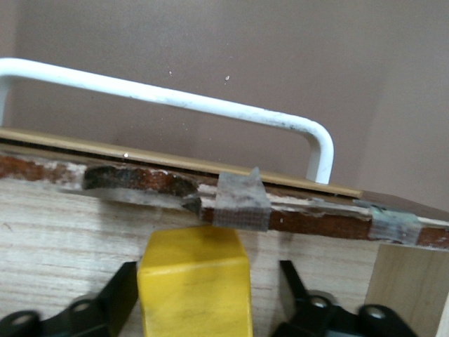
The white U-shaped handle sits toward which compass direction, east or west, if this photo was taken with the camera level and looking north?
[A] west
[B] east
Answer: A
To increase the gap between the yellow block at (193, 282) and the white U-shaped handle by moving only the yellow block at (193, 282), do I sweep it right or left in the image?
[A] left
[B] right
Answer: B
If you rotated this photo by 180 degrees, would the yellow block at (193, 282) be the higher of the two, compared with the white U-shaped handle?
[A] no
[B] yes
Answer: B
